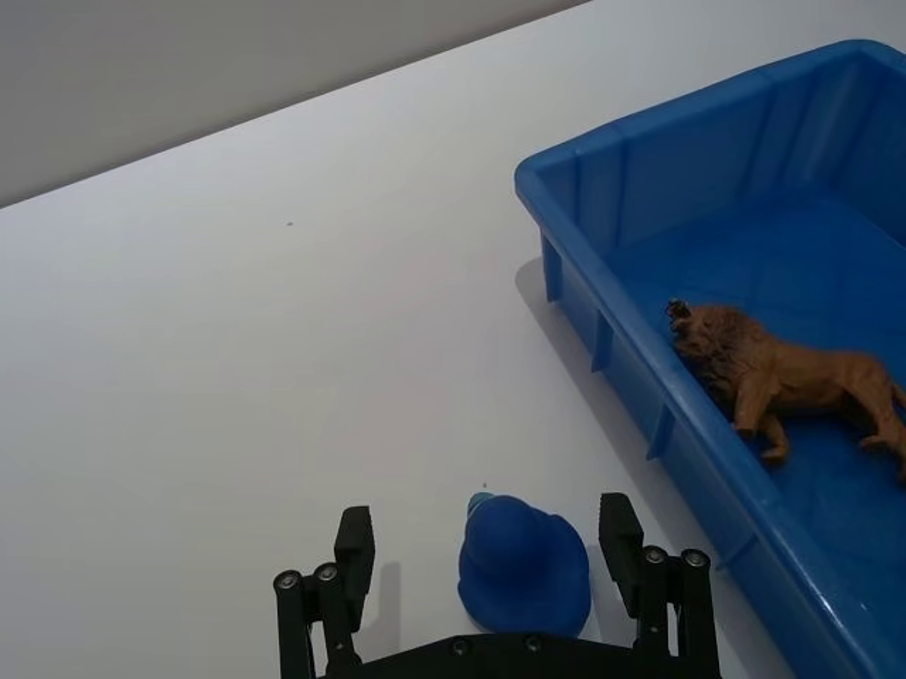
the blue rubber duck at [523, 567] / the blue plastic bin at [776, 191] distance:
0.240 meters
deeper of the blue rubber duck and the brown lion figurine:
the brown lion figurine
